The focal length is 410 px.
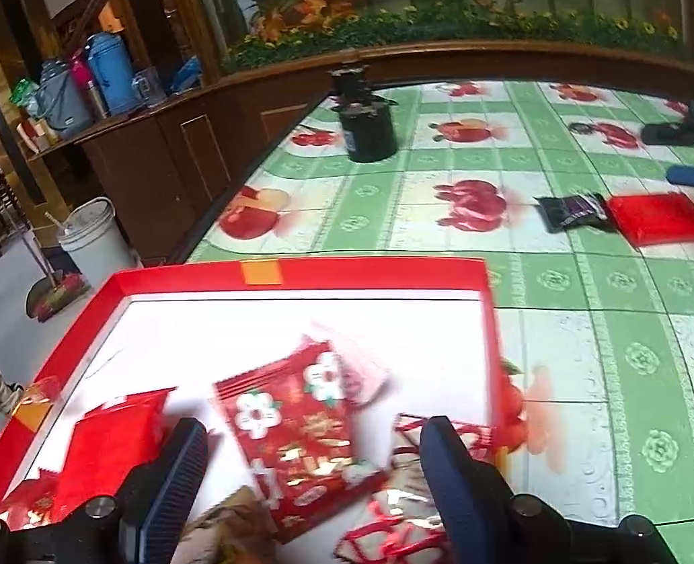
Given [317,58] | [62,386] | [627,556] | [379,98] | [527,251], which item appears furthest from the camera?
[317,58]

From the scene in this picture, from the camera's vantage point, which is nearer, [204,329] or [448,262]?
[448,262]

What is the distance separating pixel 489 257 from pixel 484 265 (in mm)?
73

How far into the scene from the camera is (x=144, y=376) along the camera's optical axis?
0.231m

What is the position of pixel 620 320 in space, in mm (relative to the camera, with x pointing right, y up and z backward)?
(171, -20, -217)

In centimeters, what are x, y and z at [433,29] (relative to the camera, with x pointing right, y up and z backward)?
(30.2, 84.4, -118.2)

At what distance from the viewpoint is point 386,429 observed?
0.590 ft

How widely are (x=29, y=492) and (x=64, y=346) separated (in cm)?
11.7

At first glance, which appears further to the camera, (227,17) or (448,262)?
(227,17)

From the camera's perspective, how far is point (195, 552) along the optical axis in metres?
0.115

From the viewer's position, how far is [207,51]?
1272mm

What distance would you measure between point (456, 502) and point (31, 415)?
24.7 centimetres

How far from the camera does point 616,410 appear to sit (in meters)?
0.174

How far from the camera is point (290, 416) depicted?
15.5 cm

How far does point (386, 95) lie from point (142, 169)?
1174mm

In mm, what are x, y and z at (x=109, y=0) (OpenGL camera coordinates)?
(-899, 1156, -1162)

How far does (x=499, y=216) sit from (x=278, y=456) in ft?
0.854

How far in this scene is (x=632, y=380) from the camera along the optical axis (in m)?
0.184

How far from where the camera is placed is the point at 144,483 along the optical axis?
0.076 m

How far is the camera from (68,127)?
4.507ft

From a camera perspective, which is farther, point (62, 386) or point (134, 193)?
point (134, 193)

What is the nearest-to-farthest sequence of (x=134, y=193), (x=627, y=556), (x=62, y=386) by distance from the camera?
(x=627, y=556), (x=62, y=386), (x=134, y=193)

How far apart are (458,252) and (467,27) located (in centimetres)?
123.4
